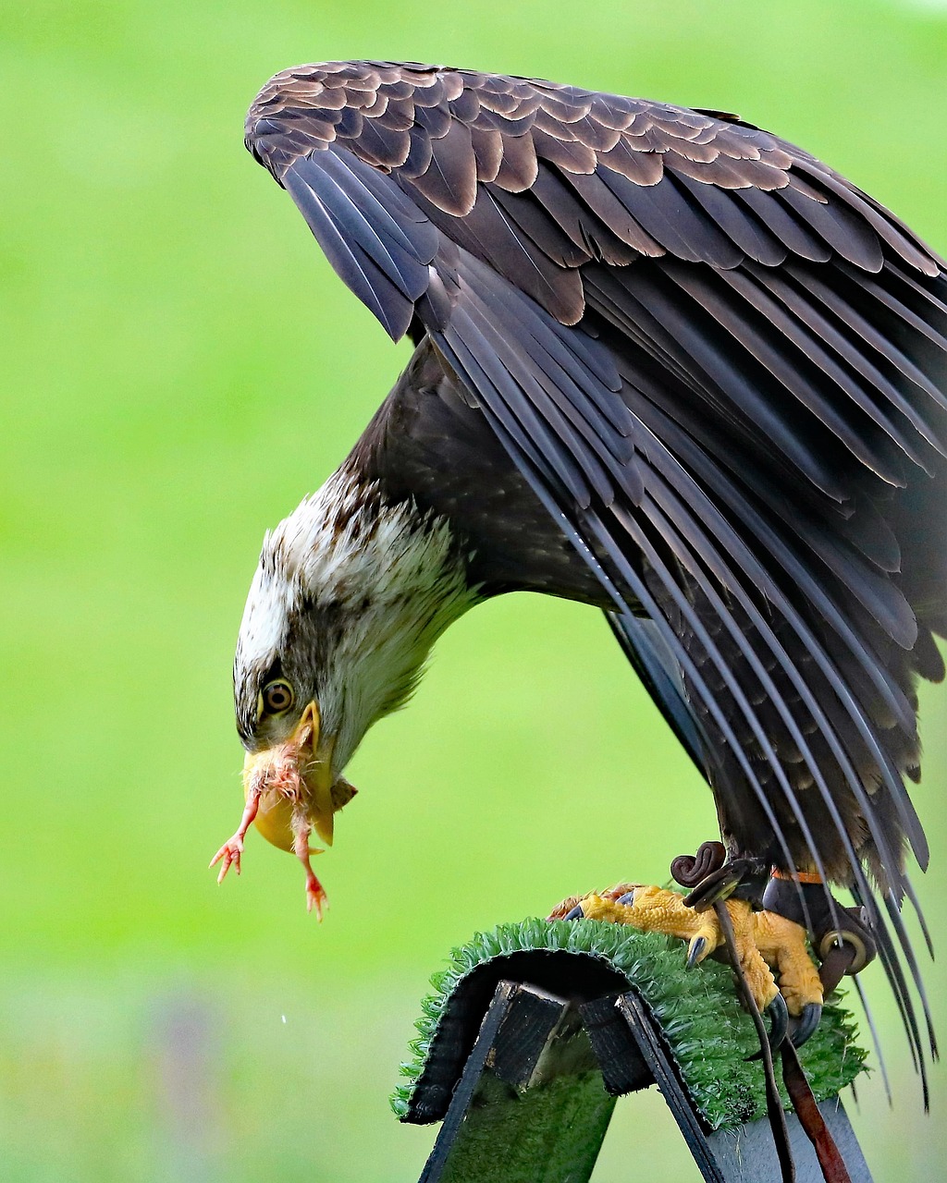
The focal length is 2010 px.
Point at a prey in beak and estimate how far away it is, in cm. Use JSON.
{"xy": [291, 801], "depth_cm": 110.8}
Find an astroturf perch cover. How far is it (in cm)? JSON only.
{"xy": [672, 1008], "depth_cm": 90.1}
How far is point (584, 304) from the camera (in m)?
0.925
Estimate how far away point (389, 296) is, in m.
0.914
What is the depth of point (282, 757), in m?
1.116
